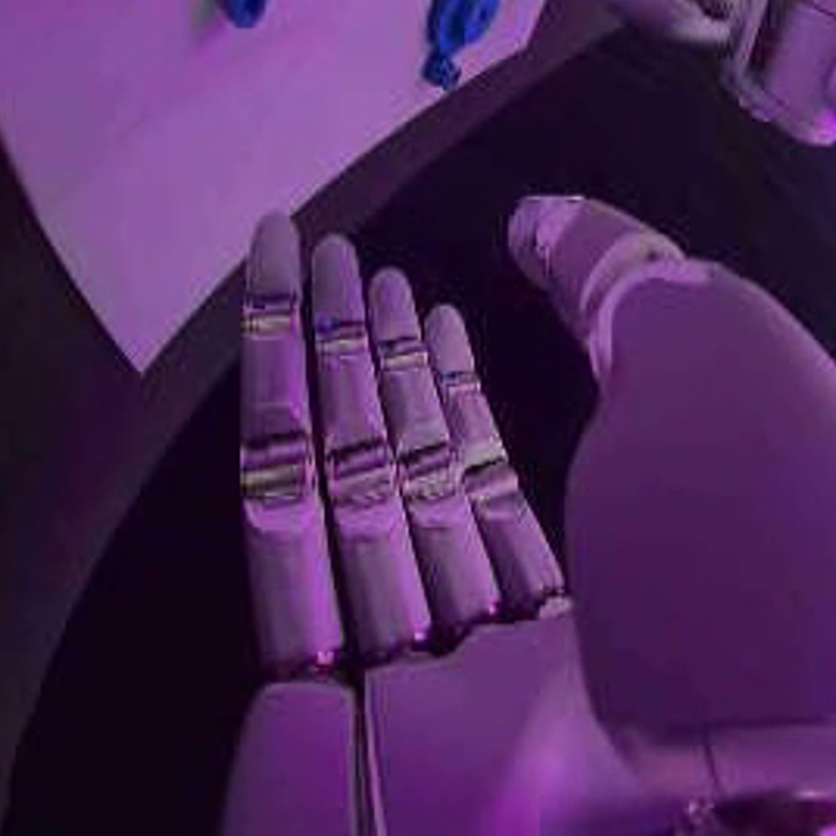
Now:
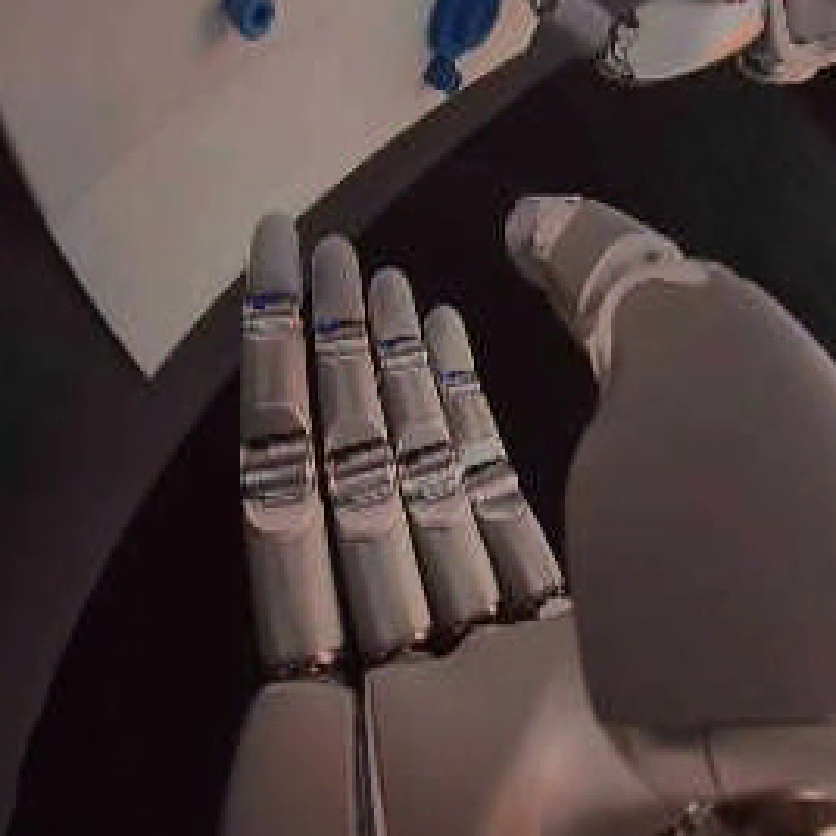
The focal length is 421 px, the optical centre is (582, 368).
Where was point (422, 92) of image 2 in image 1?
[420, 87]
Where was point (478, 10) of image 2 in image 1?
[477, 5]
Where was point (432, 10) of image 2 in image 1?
[430, 4]
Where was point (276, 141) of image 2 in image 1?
[270, 135]
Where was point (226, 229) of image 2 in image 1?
[219, 224]
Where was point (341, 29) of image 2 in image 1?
[337, 22]
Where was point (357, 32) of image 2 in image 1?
[353, 25]
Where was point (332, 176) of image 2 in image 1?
[328, 172]
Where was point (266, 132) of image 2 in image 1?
[260, 126]
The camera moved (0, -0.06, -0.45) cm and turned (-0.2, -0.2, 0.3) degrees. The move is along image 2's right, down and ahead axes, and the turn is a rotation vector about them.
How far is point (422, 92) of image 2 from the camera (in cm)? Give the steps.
Match in image 1: (420, 87)
Lens distortion: too large to triangulate
Depth: about 26.7 cm
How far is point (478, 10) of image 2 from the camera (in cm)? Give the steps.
Match in image 1: (477, 5)
Lens distortion: too large to triangulate
Depth: about 23.1 cm
